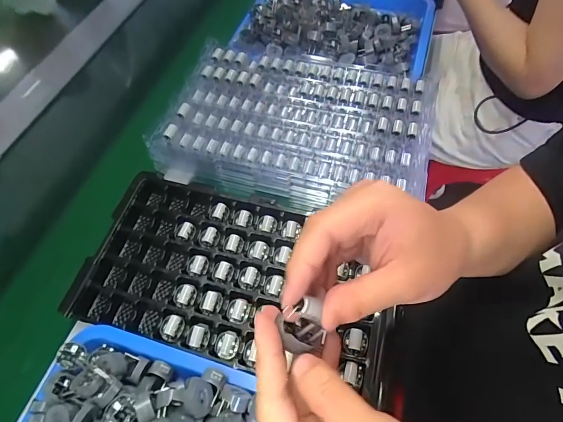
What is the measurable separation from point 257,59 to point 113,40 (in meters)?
1.275

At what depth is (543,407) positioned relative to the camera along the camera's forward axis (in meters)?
0.254

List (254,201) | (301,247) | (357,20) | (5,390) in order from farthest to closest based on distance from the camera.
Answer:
(5,390), (357,20), (254,201), (301,247)

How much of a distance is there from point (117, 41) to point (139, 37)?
96 mm

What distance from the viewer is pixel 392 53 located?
568 millimetres

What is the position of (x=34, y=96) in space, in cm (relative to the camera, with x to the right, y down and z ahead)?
(-115.4, -53.3, 163.3)

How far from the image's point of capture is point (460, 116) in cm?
74.9

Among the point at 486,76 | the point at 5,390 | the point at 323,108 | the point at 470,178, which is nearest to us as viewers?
the point at 323,108

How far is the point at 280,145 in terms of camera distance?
0.467 metres

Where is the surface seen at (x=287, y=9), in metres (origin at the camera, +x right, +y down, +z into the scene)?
(0.010, -0.335, 0.581)

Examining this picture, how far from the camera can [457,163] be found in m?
0.798

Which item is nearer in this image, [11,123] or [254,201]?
[254,201]

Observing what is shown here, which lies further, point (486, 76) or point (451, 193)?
point (451, 193)

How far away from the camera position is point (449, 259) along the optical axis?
0.735ft

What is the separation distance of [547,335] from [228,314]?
0.294 m

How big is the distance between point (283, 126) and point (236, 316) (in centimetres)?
26.4

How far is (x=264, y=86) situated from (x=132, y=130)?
5.773ft

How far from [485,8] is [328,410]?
104.1 centimetres

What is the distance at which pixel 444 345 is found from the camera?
0.956 feet

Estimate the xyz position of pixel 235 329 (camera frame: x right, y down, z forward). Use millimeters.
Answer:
(-50, 129, 379)

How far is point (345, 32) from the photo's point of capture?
573mm

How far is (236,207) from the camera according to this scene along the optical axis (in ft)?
1.504

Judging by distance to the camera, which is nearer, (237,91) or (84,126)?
(237,91)
